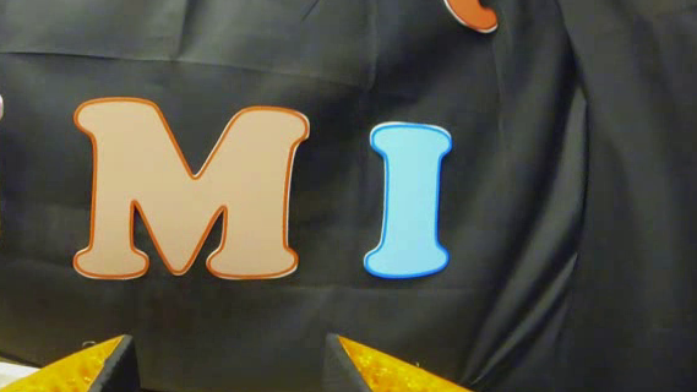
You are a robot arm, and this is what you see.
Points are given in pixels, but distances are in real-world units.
Kindly provide the distance between the spot at (25, 207) and the spot at (15, 342). -> They're about 32.5 centimeters apart.
Give the 3D distance separating the spot at (371, 90) and the spot at (121, 333). -> 63.9 centimeters
please estimate depth for the spot at (121, 333) -> It's roughly 53.8 centimeters from the lens.
How far off is the spot at (113, 197) from whoever took this picture? -> 49.1 centimeters from the camera.
From the camera's viewpoint, is the spot at (376, 153) closer in than the spot at (25, 207)? -> no
What's the depth to the spot at (298, 139)? -> 59.5 centimeters.
How far away from the viewer does the spot at (15, 342) sit? -> Estimated at 48.3 centimeters.
Find the distance between the spot at (371, 90) and the camera. -> Depth: 65.7 centimeters.
